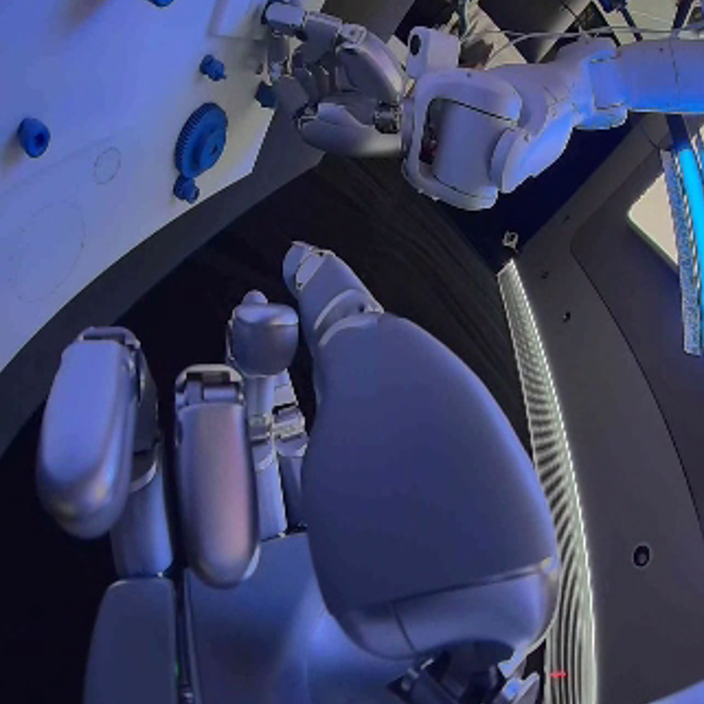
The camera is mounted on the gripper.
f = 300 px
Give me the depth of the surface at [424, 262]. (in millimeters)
About 1799 millimeters.

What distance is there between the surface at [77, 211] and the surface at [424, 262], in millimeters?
My estimate is 1818 millimeters.

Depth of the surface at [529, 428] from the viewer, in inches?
That's 68.9 inches.

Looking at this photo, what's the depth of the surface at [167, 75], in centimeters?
The camera is 14.7 centimeters from the surface at [167, 75].

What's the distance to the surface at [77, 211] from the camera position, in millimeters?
139 millimeters.

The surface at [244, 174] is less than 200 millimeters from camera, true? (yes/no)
no

